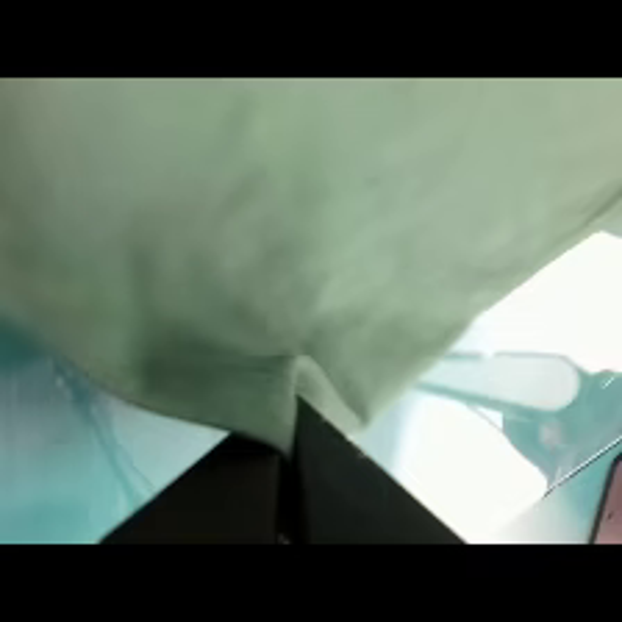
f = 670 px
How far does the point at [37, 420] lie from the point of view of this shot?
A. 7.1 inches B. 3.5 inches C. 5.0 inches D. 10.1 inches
A. 7.1 inches
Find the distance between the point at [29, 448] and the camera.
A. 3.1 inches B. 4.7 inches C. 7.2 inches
C. 7.2 inches
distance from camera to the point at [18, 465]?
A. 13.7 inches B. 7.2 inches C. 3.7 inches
B. 7.2 inches
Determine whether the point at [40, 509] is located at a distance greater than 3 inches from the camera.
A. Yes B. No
A. Yes
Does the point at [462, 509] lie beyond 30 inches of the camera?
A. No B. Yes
A. No
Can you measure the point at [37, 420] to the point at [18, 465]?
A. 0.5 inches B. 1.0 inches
A. 0.5 inches
